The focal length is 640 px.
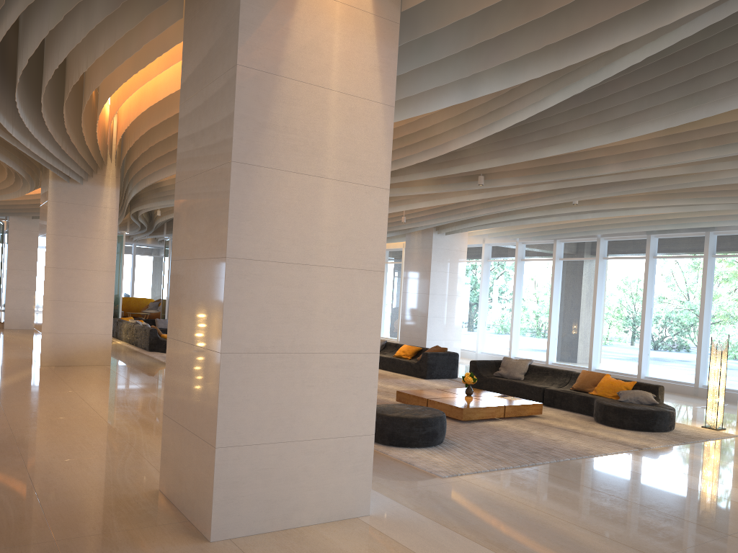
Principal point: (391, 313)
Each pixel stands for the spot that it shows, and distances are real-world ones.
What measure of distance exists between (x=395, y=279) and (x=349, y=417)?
1862 cm

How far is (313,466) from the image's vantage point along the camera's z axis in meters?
4.61

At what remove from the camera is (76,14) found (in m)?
5.46

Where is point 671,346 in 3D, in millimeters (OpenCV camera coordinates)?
(6279, 748, 14322)

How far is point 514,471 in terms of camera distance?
6496 millimetres

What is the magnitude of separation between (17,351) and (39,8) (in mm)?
11072

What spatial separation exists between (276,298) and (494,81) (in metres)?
2.76

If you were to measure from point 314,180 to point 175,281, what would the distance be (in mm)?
1469

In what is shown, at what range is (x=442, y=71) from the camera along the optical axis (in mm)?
5643

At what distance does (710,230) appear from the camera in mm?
13409

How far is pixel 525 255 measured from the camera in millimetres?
18047

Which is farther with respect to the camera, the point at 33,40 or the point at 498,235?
the point at 498,235

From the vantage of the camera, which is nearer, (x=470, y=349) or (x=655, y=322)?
(x=655, y=322)

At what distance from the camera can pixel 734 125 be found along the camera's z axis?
6.79m

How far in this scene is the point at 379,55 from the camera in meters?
4.74

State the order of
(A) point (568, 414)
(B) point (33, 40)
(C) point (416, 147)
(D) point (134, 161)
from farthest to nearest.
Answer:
1. (D) point (134, 161)
2. (A) point (568, 414)
3. (C) point (416, 147)
4. (B) point (33, 40)

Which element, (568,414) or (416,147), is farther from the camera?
(568,414)

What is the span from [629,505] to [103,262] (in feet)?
35.5

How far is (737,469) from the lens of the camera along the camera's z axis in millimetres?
7150

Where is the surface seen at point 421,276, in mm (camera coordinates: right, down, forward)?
(848, -1005, 17576)

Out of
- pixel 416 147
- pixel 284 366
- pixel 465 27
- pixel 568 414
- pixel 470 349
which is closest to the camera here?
pixel 284 366

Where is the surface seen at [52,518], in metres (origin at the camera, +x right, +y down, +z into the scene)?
(-2.36, 1.43, 4.44)

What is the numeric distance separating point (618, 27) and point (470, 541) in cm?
371
